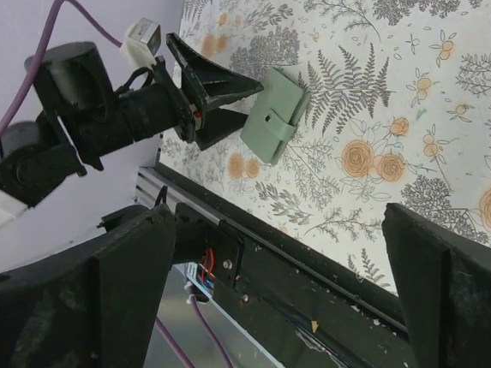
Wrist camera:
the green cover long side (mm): 108
